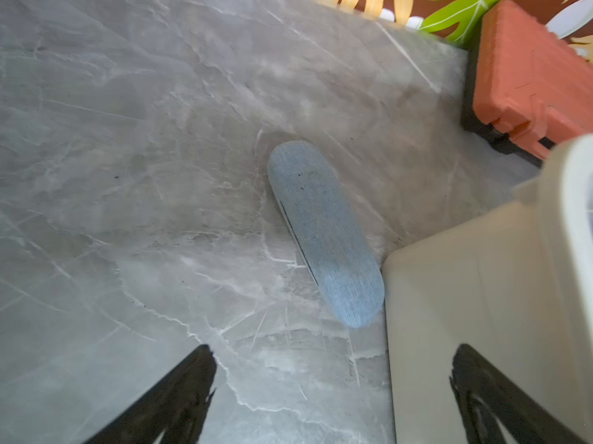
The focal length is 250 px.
Question: Distance the end effector must still advance to come level with the light blue case located at (325, 230)? Use a full sentence.
Answer: The light blue case located at (325, 230) lies ahead of the gripper tips, along the gripper axis, by 120 mm.

Question: How far do I need to slide sideways to line up with the light blue case located at (325, 230)? Use a full sentence.
Answer: With respect to the gripper tips, the lateral displacement of the light blue case located at (325, 230) is 6 mm to the left.

